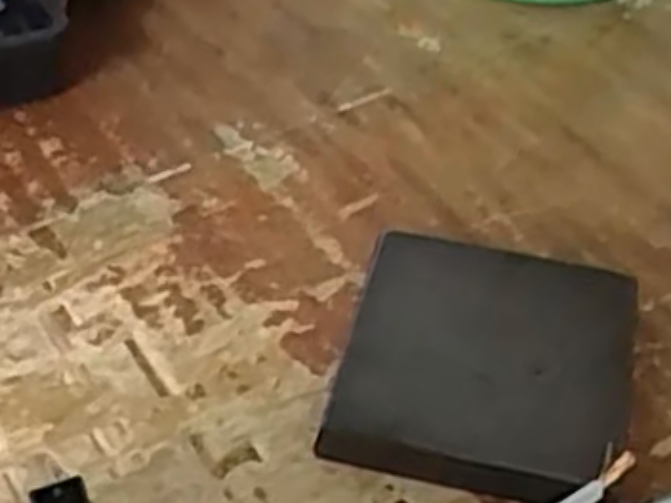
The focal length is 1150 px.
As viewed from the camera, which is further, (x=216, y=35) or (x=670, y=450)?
(x=216, y=35)

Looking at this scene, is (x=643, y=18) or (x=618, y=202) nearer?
(x=618, y=202)

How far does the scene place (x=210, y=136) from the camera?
863mm

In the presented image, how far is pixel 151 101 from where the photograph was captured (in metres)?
0.891

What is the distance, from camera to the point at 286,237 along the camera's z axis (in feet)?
2.563

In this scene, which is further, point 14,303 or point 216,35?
point 216,35

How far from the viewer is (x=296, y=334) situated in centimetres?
71.4

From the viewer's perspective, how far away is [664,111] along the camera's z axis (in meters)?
0.889

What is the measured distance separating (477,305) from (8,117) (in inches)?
15.60

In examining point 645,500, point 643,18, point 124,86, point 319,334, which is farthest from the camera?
point 643,18

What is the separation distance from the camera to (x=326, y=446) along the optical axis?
0.635 meters

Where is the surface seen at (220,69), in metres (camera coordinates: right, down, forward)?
(-0.094, -0.148, 0.933)

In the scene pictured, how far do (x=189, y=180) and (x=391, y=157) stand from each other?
150 mm

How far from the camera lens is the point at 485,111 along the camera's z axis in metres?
0.886

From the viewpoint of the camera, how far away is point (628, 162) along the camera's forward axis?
85.5 cm

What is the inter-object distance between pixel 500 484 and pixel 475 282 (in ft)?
0.445

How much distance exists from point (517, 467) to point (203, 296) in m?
0.235

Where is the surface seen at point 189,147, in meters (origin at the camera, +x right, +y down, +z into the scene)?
(-0.108, -0.077, 0.852)

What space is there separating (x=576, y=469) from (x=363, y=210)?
0.265 meters

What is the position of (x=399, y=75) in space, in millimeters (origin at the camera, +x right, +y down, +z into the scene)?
(51, -142, 922)

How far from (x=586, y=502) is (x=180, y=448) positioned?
0.735 ft

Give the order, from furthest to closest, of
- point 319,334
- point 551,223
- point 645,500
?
1. point 551,223
2. point 319,334
3. point 645,500

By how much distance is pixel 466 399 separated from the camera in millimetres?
645
